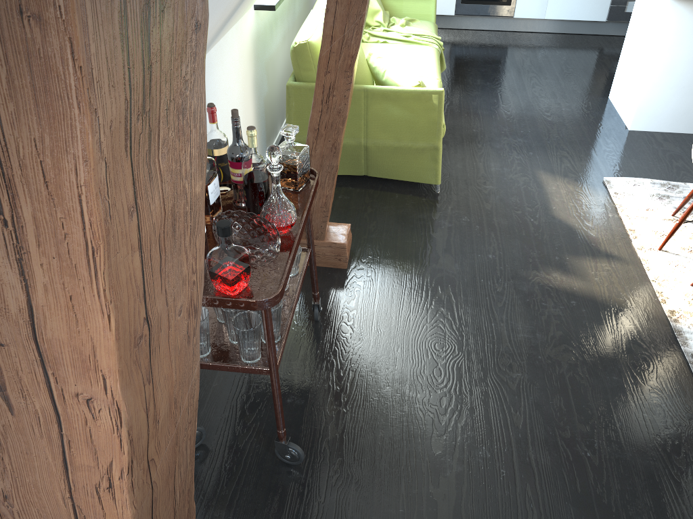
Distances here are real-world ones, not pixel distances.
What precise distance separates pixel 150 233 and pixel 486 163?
3.65 metres

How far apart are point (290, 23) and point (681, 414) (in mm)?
3337

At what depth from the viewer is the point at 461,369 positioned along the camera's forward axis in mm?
2377

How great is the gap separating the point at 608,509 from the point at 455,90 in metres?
3.59

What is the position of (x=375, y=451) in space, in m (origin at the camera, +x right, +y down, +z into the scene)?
(0.10, 0.66, 2.06)

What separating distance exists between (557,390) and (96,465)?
7.17 ft

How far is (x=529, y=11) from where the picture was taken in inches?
234

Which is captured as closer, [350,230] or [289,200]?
[289,200]

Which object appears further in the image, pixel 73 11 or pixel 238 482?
pixel 238 482

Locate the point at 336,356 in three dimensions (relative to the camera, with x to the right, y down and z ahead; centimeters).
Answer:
(-4, 39, 243)

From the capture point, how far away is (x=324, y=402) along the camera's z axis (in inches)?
88.1

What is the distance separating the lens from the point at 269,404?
2.23 meters

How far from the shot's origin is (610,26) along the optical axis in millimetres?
5983

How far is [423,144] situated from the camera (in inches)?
131

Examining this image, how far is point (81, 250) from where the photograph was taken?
260mm

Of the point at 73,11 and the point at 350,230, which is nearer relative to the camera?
the point at 73,11

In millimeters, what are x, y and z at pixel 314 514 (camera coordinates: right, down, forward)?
(-101, 799, 1877)

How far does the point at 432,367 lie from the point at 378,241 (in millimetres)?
891

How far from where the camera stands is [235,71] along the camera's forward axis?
116 inches

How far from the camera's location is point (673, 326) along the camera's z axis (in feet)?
8.43

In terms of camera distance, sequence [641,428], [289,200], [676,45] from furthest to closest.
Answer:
[676,45] → [641,428] → [289,200]

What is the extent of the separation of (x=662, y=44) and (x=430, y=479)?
3.32 metres

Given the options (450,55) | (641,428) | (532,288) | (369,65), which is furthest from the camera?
(450,55)
